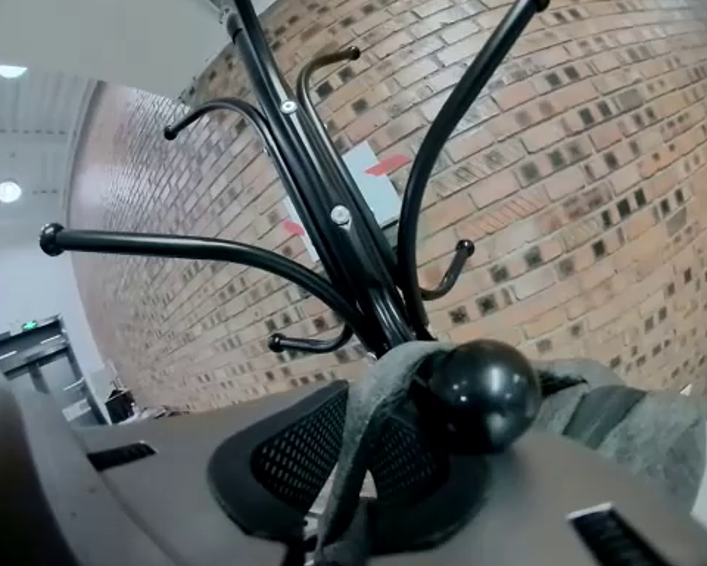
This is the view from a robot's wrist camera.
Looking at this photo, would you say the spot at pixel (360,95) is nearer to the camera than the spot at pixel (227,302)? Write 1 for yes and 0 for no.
1
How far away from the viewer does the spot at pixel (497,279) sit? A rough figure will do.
49cm
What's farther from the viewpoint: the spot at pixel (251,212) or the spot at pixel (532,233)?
the spot at pixel (251,212)
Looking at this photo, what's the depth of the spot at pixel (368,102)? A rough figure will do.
49cm
